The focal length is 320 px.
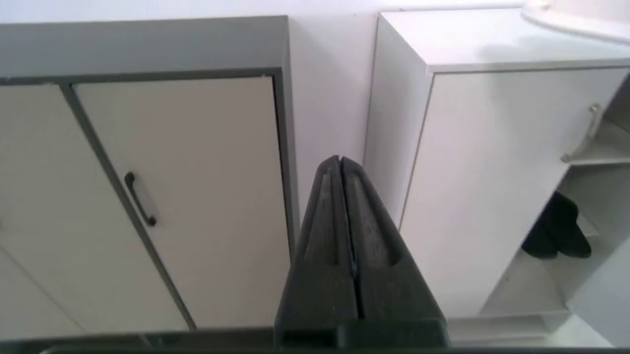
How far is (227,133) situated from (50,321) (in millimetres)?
563

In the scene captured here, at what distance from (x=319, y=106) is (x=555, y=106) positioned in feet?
1.215

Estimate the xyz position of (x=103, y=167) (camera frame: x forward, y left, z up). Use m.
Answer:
(0.390, 0.262, 0.015)

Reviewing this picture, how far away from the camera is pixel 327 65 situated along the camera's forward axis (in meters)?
0.565

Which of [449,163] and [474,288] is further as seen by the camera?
[474,288]

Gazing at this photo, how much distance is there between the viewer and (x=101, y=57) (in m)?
0.363

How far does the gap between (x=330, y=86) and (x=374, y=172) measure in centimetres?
17.9

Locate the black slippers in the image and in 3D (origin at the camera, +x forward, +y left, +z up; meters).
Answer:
[557, 226], at (0.601, -0.454, -0.089)

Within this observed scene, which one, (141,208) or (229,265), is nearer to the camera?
(141,208)

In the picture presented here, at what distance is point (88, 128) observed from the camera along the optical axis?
356 mm

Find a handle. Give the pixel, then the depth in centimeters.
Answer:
[589, 133], 38.7 centimeters

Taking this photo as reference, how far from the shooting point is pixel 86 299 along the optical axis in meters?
0.560

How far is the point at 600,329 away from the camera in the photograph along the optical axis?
2.048 feet

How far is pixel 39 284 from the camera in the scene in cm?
52.7

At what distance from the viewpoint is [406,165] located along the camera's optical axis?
41.5 cm

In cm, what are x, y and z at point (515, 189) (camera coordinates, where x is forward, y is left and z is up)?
(44.6, -27.7, -1.3)

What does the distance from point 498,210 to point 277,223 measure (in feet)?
1.071

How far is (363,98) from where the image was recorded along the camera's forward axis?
607 mm

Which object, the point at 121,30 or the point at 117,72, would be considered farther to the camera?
the point at 121,30
